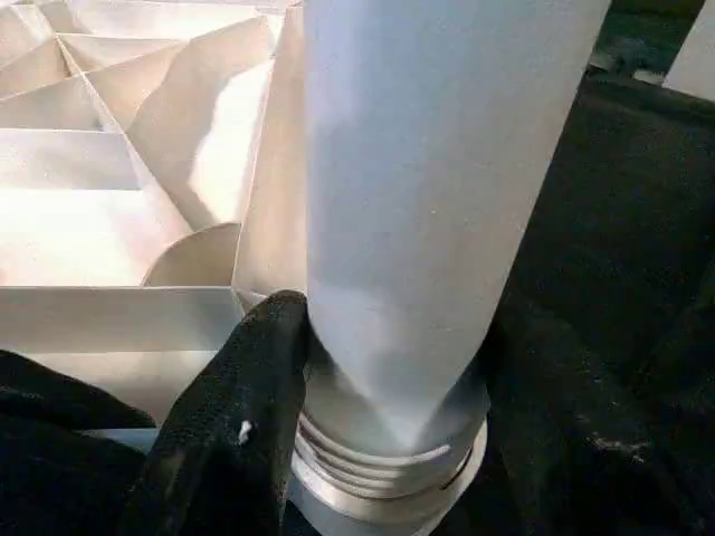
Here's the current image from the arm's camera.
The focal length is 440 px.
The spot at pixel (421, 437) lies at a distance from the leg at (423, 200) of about 5.1 cm.
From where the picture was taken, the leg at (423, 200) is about 5.9 cm away.
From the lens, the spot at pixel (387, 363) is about 7.6 cm away.
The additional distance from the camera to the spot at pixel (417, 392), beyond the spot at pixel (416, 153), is 2.6 cm.
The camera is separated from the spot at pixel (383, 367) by 7.7 cm.
